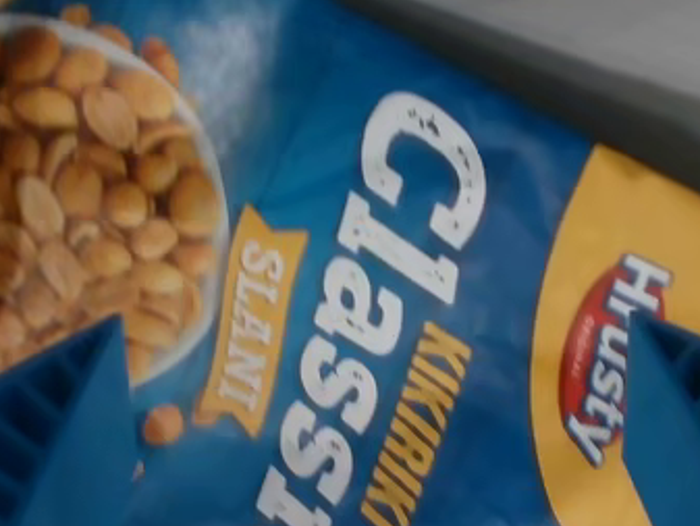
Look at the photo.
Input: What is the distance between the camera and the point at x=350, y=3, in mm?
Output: 272
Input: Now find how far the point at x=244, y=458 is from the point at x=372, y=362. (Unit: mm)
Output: 41
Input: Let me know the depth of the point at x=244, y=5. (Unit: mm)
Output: 262
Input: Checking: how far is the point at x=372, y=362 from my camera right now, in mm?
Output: 281
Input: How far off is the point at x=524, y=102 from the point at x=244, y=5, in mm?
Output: 65
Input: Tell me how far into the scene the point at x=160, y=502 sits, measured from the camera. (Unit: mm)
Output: 301
